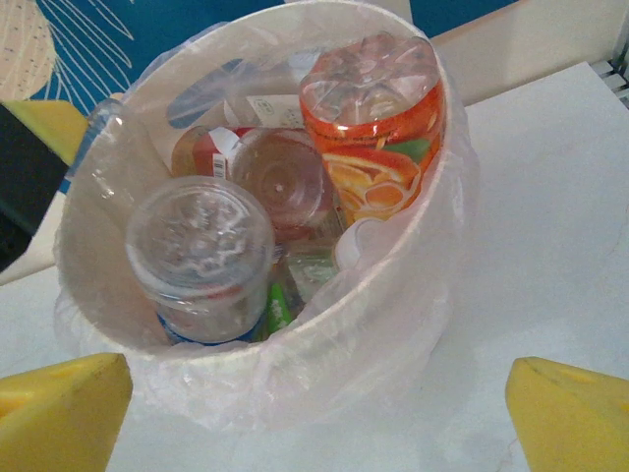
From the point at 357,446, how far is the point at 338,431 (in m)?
0.025

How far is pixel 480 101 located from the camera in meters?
0.545

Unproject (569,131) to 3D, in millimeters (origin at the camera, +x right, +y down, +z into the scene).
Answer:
(321, -131, 477)

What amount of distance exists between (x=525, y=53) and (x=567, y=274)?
29.2cm

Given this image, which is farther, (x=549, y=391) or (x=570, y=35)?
(x=570, y=35)

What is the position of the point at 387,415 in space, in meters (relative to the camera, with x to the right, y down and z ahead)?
(0.079, 0.189, 0.405)

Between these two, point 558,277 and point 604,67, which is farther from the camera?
point 604,67

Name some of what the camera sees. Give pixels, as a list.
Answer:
- clear bottle (201, 251)
- plastic bottles (285, 197)
- orange-label bottle (378, 147)

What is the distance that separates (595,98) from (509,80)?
0.105 meters

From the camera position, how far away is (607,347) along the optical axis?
36.5 cm

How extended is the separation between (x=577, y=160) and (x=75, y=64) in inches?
23.02

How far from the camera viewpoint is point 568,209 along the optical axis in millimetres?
435

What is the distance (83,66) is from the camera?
1.379 feet

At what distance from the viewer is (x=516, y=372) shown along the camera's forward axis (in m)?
0.091

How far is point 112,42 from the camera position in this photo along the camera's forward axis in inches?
15.91

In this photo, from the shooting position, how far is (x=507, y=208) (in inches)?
18.12

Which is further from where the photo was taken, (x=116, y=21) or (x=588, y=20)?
(x=588, y=20)

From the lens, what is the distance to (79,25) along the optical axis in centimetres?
38.5
